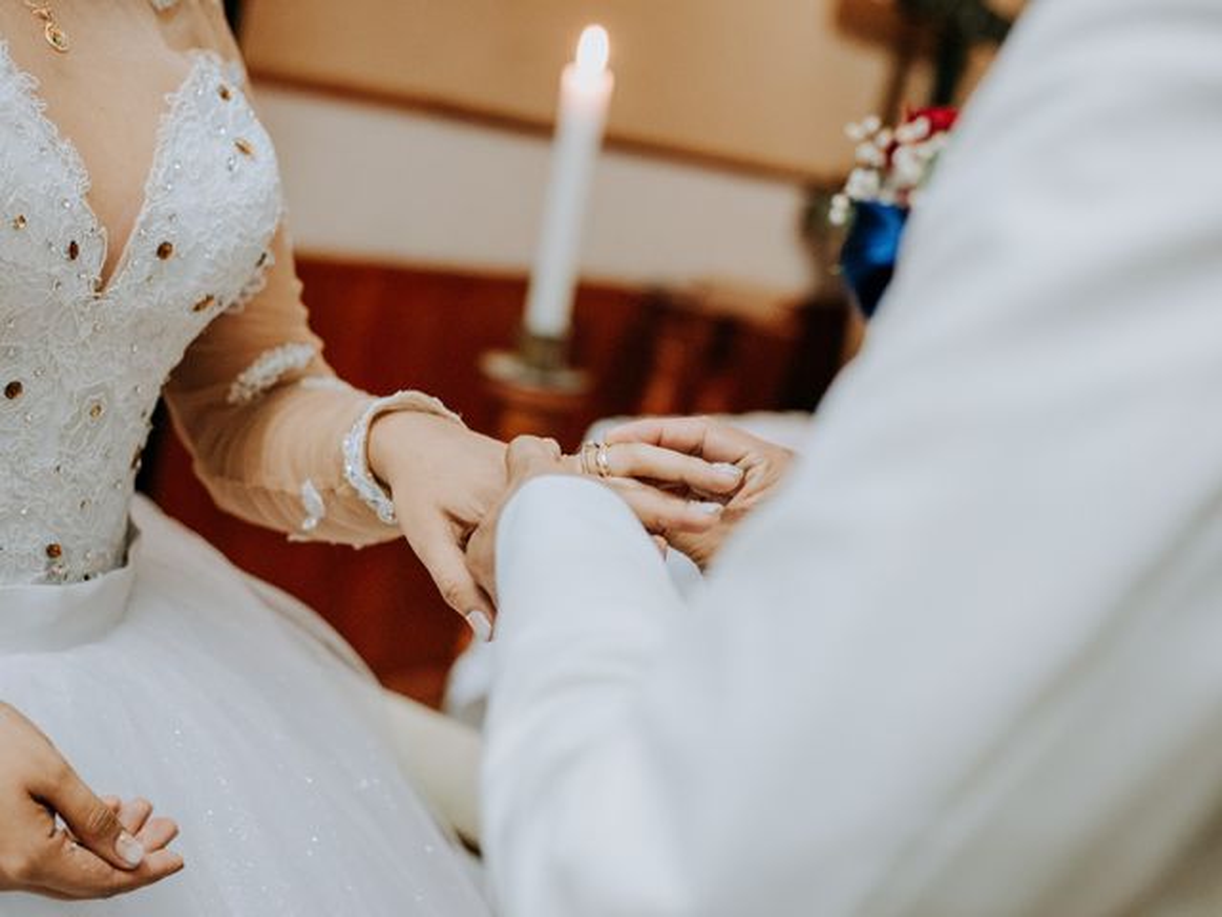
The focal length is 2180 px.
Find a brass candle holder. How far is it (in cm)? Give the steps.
Position in the image: (535, 386)
Opposite edges: (512, 350), (568, 438)
Size in pixels = √((568 - 512)² + (438 - 350)²) = 104 px
Actual size ≈ 7.3 cm
Distance from the camera = focal length × actual size / size in pixels = 2180 × 7.3 / 104 = 153.0 cm
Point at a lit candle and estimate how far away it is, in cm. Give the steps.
Position in the image: (571, 182)
Opposite edges: (545, 335), (598, 25)
Size in pixels = √((598 - 545)² + (335 - 25)²) = 314 px
Actual size ≈ 20.2 cm
Distance from the camera = focal length × actual size / size in pixels = 2180 × 20.2 / 314 = 140.2 cm
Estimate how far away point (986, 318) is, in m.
0.757
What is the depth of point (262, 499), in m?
1.220
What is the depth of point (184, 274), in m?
1.107
